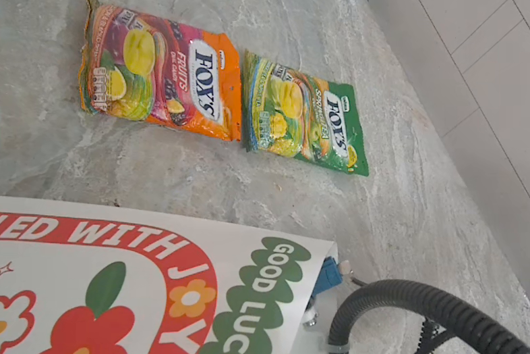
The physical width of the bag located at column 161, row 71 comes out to 0.16 m.
